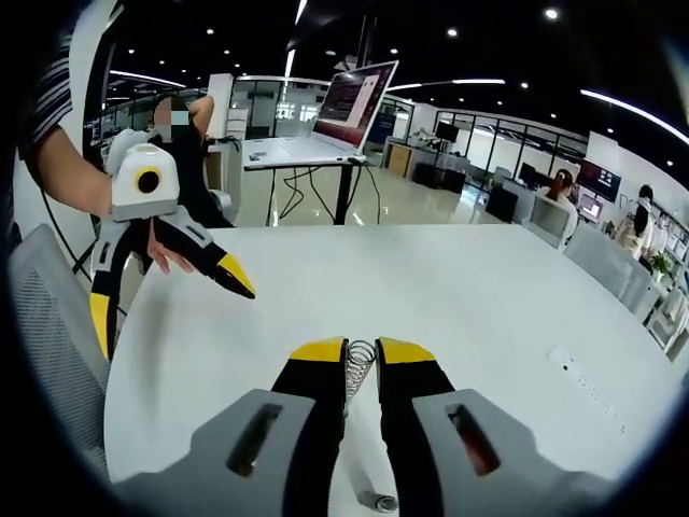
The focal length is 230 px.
more remote of point (397, 95) and point (339, 362) = point (397, 95)
point (169, 301) distance from viewpoint (inches) = 9.3
3D distance between point (364, 254) and point (339, 362) (inches) = 14.4
